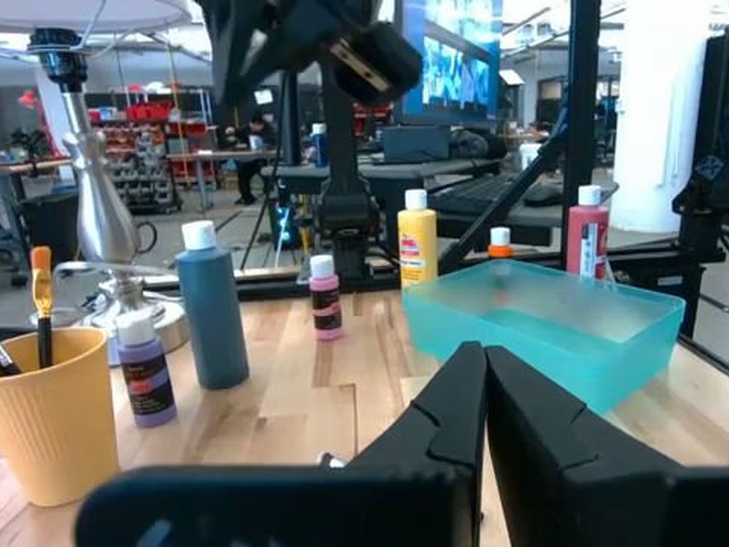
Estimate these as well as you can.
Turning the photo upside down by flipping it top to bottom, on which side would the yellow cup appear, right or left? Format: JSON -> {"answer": "left"}
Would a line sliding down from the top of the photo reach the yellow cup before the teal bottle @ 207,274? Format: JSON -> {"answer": "no"}
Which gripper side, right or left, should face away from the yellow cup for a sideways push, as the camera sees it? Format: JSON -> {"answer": "right"}
